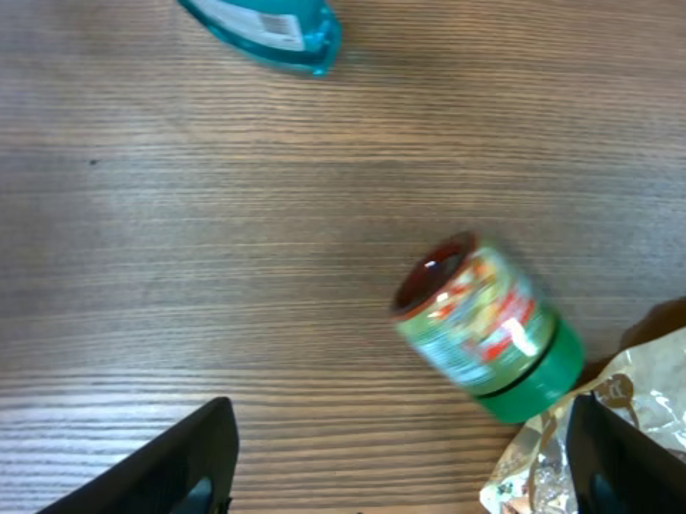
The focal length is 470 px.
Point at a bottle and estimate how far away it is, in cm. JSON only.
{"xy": [476, 319], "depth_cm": 21.6}
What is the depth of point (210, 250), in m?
0.258
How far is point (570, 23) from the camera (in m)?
0.261
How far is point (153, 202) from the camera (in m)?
0.250
